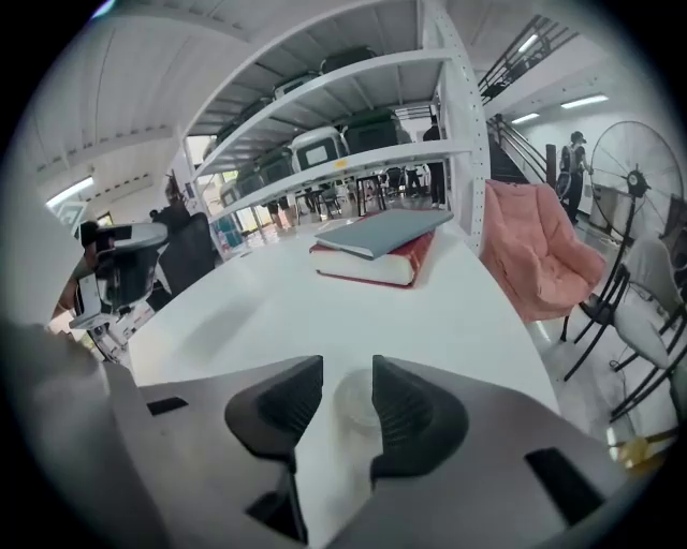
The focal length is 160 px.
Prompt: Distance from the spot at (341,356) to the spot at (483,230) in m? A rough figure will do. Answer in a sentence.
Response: distance from the spot at (483,230) to the spot at (341,356) is roughly 1.18 m

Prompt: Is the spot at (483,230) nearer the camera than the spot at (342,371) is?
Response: No

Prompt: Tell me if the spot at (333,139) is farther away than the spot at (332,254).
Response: Yes

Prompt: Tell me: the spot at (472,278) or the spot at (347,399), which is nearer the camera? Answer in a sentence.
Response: Between the spot at (347,399) and the spot at (472,278), the nearer to the camera turns out to be the spot at (347,399).

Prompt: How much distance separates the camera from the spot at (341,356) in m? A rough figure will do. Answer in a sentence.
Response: The distance from the camera to the spot at (341,356) comes out to 0.15 m.

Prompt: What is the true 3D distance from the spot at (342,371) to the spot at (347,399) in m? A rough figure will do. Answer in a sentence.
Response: The spot at (342,371) and the spot at (347,399) are 0.03 m apart.

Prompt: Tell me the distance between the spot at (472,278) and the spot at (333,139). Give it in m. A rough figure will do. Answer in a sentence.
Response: From the spot at (472,278) to the spot at (333,139) it is 0.98 m.

